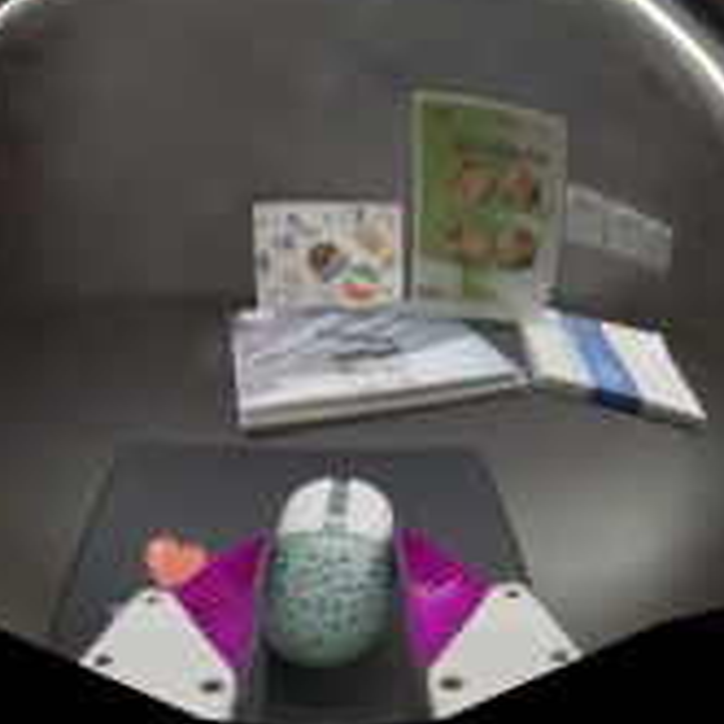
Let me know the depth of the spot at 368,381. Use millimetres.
371 mm
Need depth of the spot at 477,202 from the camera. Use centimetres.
46.0 cm
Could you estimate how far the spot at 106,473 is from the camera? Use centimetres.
24.7 cm
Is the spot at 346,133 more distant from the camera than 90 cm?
nope
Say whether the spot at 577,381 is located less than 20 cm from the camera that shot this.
nope
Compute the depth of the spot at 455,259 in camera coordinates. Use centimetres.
50.2 cm
